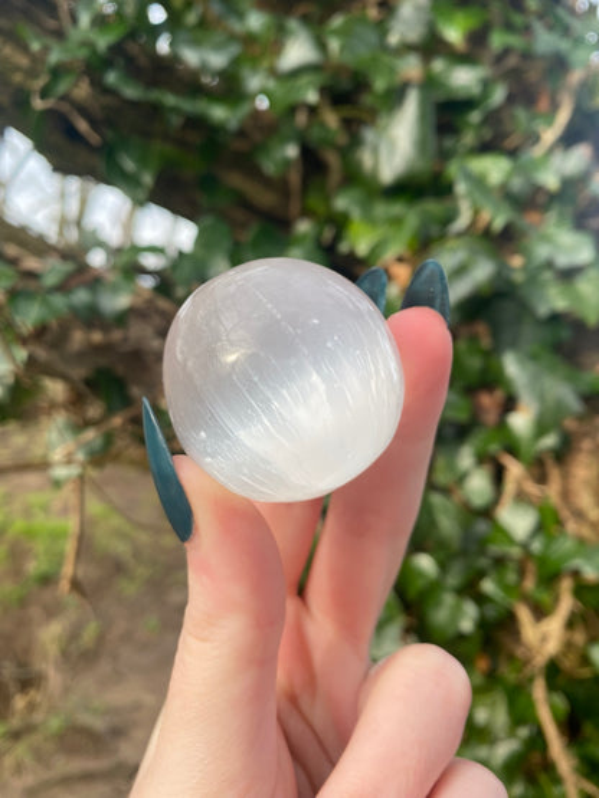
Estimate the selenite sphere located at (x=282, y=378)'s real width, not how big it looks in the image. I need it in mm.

49 mm

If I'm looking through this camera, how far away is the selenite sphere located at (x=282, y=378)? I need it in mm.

156 mm

